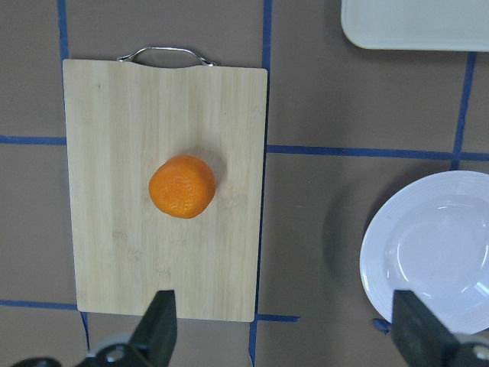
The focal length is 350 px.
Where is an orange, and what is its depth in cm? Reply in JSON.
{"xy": [182, 187], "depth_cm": 38.1}
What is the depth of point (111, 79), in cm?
42.3
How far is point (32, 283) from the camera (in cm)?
49.8
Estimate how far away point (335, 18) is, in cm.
41.0
